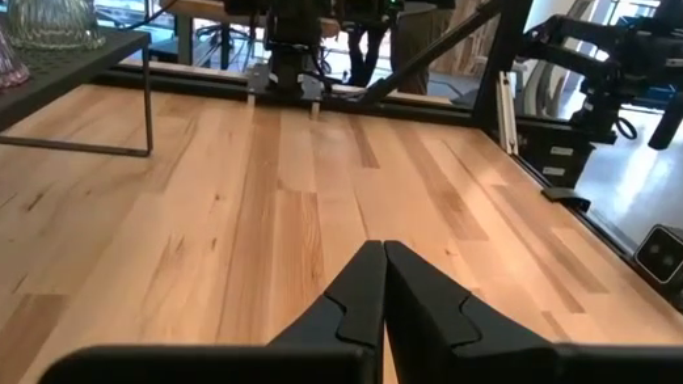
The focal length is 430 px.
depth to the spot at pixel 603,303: 0.39 metres
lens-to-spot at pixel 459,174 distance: 0.60 metres
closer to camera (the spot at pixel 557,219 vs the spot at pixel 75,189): the spot at pixel 75,189
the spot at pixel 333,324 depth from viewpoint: 0.06 metres
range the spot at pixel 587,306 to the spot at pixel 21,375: 0.43 metres
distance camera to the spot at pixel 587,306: 0.38 metres
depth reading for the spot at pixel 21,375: 0.24 metres
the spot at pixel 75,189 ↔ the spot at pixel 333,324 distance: 0.43 metres
